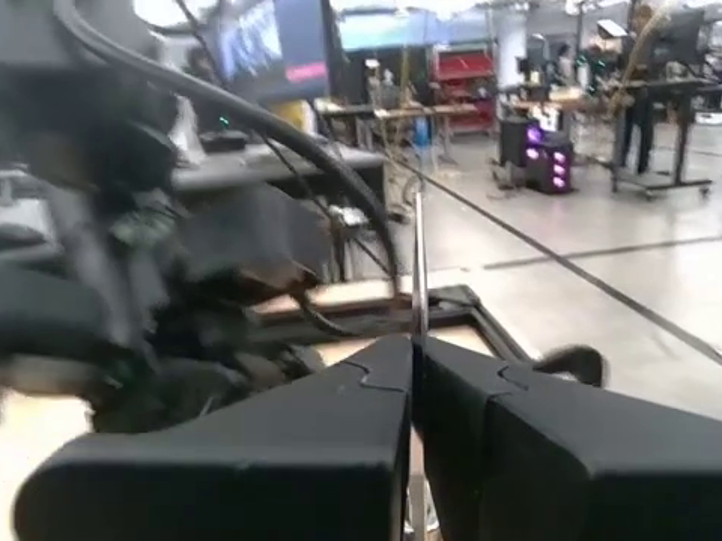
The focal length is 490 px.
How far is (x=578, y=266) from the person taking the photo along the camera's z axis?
2.963 meters

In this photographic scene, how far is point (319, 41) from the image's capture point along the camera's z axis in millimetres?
724

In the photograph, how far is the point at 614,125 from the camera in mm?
4479

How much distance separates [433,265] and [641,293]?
1.190 meters

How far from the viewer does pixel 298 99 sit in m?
0.826

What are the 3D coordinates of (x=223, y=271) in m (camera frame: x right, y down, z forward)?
(-0.052, 0.000, 0.185)

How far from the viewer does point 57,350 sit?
5.86 inches

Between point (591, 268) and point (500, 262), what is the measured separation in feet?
1.756

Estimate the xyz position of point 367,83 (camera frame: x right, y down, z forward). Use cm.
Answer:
(7.0, -193.4, 507.2)

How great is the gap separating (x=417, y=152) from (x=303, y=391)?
18.444ft

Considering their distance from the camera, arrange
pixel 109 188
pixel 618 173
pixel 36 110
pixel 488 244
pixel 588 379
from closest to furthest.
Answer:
pixel 36 110
pixel 109 188
pixel 588 379
pixel 488 244
pixel 618 173

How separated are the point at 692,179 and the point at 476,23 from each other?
251.3 cm

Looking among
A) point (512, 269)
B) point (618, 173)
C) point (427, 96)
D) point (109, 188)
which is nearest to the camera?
point (109, 188)

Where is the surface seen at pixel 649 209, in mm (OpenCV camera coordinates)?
(2296, -486, 3881)

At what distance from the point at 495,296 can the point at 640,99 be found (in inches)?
108.35

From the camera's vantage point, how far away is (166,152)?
0.718ft

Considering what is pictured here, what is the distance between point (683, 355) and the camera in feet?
6.558

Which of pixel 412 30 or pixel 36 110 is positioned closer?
pixel 36 110

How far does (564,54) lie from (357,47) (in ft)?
6.732

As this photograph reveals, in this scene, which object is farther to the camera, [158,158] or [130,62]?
[158,158]

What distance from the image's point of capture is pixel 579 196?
4.411 m

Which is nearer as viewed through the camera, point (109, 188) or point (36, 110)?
point (36, 110)

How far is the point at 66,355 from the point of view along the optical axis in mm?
152
